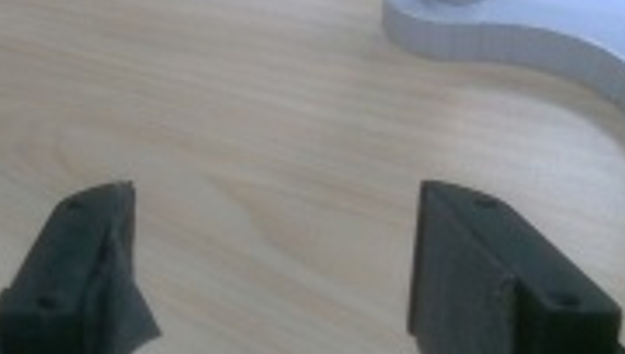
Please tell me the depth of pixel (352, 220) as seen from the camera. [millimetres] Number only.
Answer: 229
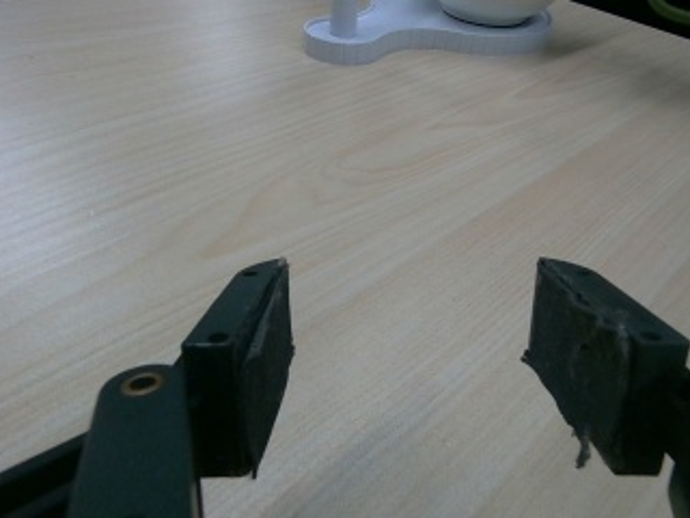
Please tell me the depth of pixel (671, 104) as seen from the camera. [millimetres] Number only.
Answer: 331
